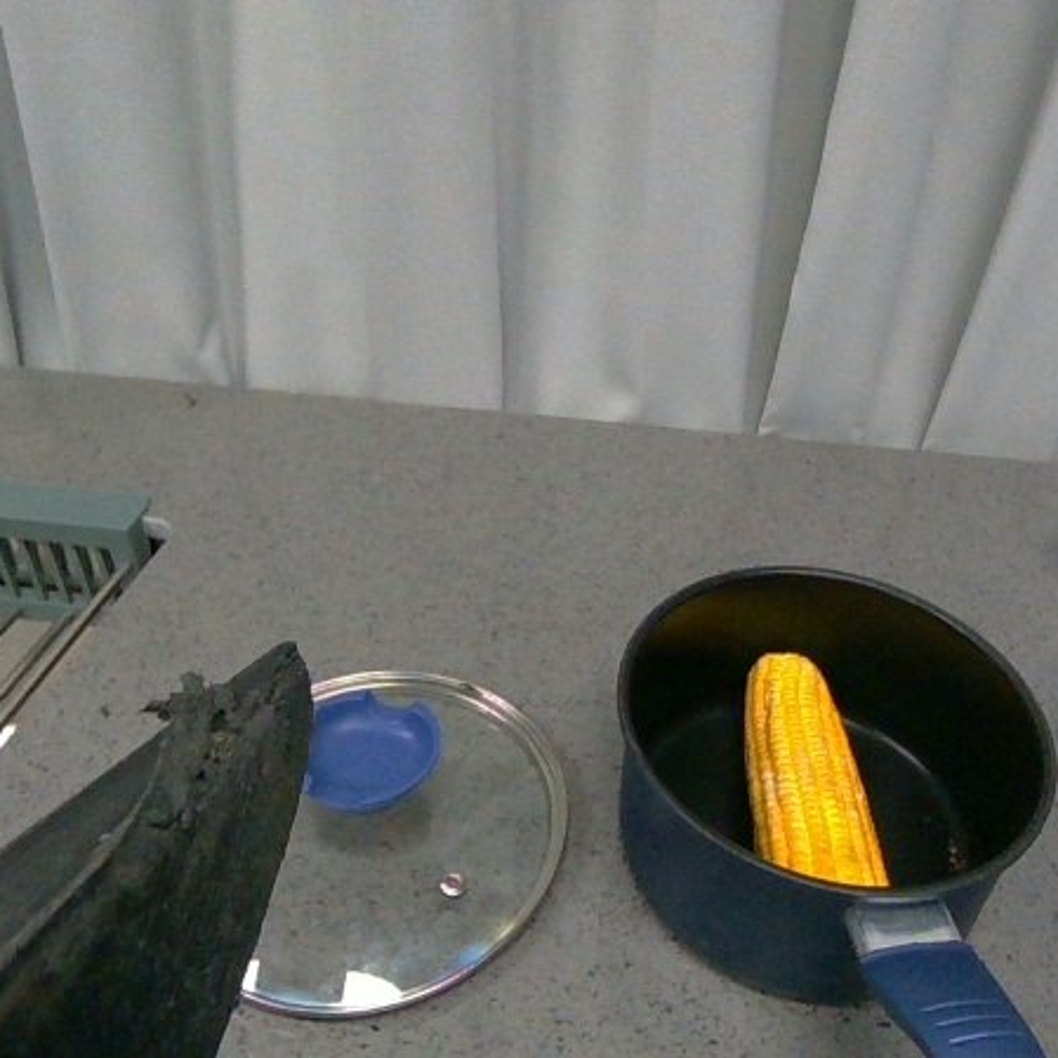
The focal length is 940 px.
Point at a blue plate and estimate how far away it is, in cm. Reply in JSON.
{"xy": [371, 752], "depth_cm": 38.4}
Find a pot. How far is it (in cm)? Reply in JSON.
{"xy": [948, 734], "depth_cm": 42.1}
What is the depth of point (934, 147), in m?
0.599
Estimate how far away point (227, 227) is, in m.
0.684
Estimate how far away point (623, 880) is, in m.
0.393
